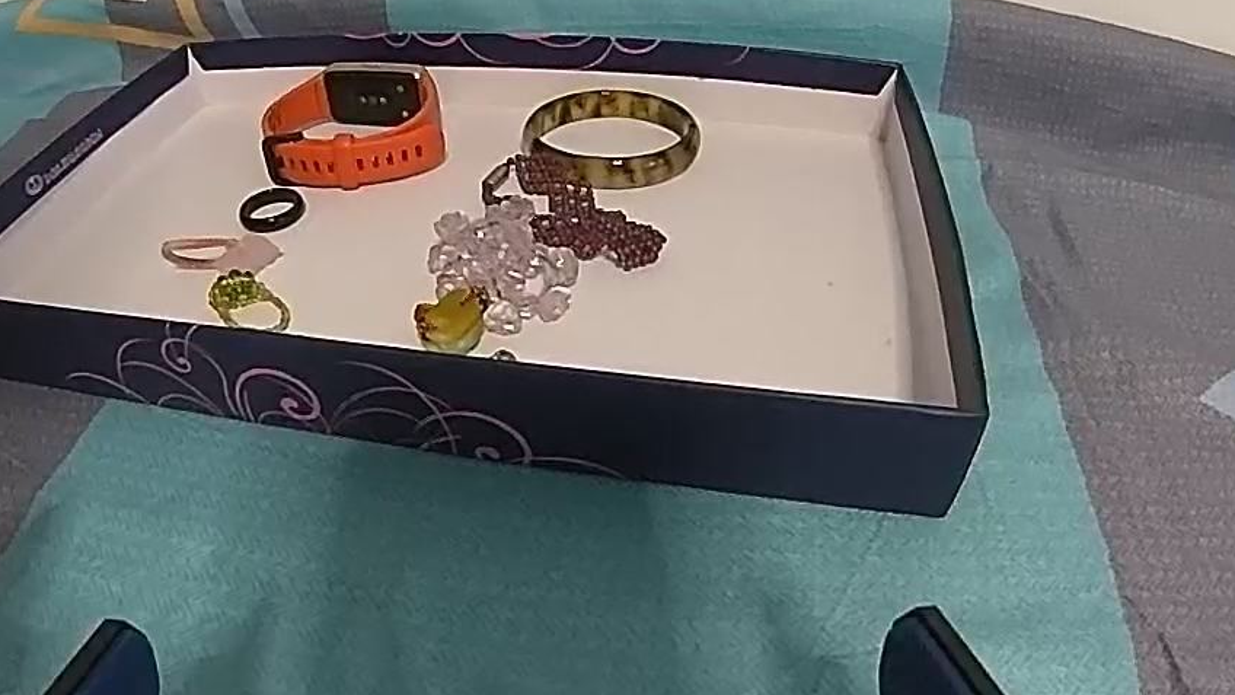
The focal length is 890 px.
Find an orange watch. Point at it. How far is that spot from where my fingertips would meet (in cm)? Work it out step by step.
Where the fingertips would meet: at (521, 625), depth: about 12.9 cm
Orange watch: at (382, 96), depth: about 32.6 cm
Forward = object depth - fingertip depth = 32.6 - 12.9 = 19.7 cm
Right of the fingertips: about -5.1 cm
Down from the fingertips: about -14.4 cm
Straight-line distance = sqrt(forward^2 + right^2 + down^2) = sqrt(19.7^2 + (-5.1)^2 + (-14.4)^2) = 24.9 cm
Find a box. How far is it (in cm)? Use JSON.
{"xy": [795, 347], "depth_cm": 22.3}
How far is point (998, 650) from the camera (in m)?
0.152
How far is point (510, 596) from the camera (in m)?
0.174
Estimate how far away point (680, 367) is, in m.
0.221
